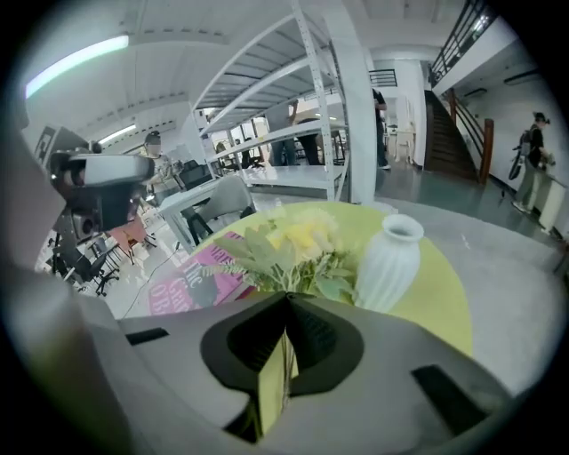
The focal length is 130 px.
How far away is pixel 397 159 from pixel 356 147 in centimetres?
287.5

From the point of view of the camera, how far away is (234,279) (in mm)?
210

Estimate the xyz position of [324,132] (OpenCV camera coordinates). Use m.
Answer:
(0.254, -0.577, 0.734)

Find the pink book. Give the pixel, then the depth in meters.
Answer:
(192,285), 0.207 meters

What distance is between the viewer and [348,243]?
282 mm

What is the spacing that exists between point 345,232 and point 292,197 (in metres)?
1.807

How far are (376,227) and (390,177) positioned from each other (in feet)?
7.178

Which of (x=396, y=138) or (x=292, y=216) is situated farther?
(x=396, y=138)

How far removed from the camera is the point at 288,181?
1153mm

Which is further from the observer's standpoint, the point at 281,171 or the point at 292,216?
the point at 281,171

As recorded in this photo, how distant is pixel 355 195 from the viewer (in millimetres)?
1275

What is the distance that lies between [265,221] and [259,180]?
1.077m

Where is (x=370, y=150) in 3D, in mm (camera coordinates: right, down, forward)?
(751, -645, 975)

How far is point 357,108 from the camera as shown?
2.707 ft

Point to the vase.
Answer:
(389, 259)

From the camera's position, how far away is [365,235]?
0.949 ft

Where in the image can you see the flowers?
(292, 245)

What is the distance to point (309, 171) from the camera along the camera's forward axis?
132.4cm

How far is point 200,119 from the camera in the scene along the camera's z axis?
3.942m

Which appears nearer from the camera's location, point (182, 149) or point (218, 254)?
point (218, 254)
